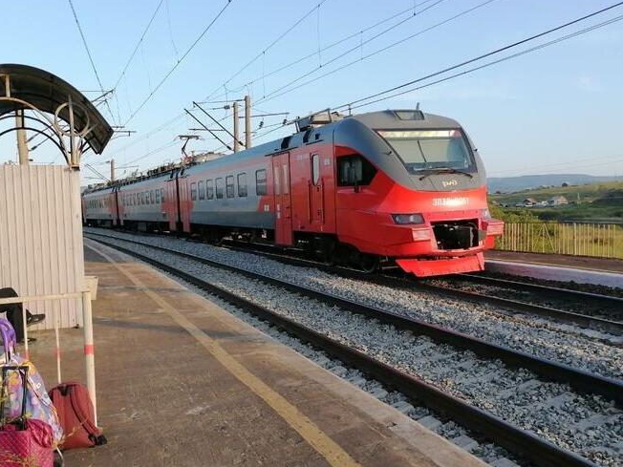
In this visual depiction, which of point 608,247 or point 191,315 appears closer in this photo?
point 191,315

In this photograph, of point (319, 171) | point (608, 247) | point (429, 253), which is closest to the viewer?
point (429, 253)

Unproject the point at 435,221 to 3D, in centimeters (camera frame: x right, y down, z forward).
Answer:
(220, -22, 1076)

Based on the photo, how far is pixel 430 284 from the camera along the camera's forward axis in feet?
38.0

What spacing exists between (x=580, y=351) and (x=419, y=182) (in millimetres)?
4785

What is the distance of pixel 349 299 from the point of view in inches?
401

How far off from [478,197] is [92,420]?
896cm

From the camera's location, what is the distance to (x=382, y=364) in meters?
5.91

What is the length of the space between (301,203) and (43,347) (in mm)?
8281

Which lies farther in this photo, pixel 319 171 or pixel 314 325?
pixel 319 171

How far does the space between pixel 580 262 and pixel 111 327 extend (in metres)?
11.6

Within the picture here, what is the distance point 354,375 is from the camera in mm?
6081

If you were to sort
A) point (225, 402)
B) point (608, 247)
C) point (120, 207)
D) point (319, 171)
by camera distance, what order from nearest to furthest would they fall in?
point (225, 402) → point (319, 171) → point (608, 247) → point (120, 207)

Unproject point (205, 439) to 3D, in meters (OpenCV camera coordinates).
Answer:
(-0.75, 1.46, 4.03)

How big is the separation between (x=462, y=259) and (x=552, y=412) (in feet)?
22.2

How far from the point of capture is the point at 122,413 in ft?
14.9

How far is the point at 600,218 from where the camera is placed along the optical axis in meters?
19.3

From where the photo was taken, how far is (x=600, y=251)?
19.0 meters

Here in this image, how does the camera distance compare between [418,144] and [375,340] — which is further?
[418,144]

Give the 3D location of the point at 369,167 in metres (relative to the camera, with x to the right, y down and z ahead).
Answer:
(1.08, -1.25, 11.33)

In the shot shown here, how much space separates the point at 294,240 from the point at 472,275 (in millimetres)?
4386

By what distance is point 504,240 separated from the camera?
20861mm

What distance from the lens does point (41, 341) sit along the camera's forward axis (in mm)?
6922
